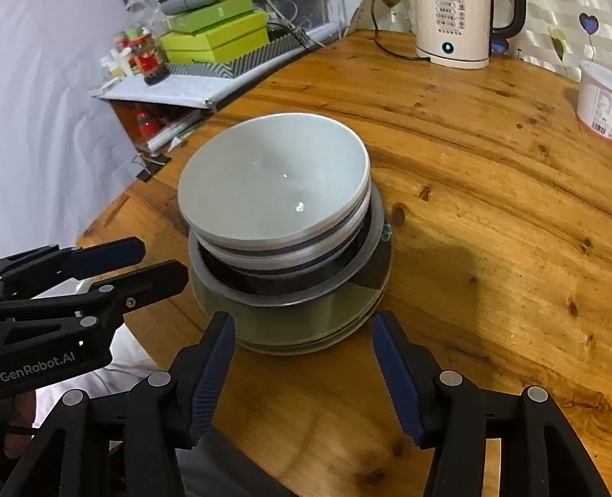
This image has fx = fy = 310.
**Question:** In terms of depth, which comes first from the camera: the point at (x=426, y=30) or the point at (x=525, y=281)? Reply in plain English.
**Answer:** The point at (x=525, y=281) is closest.

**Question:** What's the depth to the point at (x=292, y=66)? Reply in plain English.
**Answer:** Close to 50.1 centimeters.

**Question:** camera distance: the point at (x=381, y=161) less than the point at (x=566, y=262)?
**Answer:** no

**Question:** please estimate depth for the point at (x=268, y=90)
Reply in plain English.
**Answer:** It's about 45.4 centimeters away.

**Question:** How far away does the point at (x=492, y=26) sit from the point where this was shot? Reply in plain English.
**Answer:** About 38.6 centimeters from the camera.

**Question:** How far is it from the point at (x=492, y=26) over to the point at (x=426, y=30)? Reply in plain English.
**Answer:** Close to 15.1 centimeters.

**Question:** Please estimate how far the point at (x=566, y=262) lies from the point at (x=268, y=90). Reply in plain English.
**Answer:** 47.2 centimeters or so.

